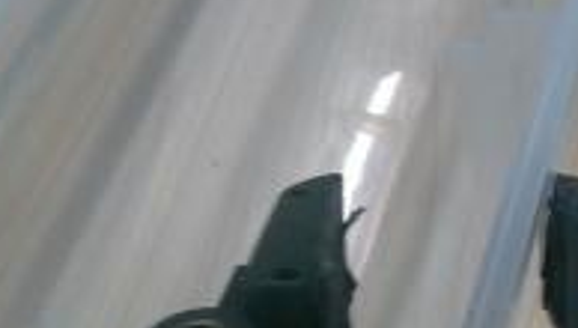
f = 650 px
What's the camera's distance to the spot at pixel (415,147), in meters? About 0.208 meters.
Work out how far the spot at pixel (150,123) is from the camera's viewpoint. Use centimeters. About 25.0 centimeters.
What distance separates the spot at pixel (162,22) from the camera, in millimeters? About 274 millimeters.
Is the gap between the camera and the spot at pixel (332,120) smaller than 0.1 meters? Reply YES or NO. NO.
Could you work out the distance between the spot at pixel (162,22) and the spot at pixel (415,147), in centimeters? About 12.1 centimeters.
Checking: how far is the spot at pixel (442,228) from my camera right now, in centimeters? About 19.1 centimeters.
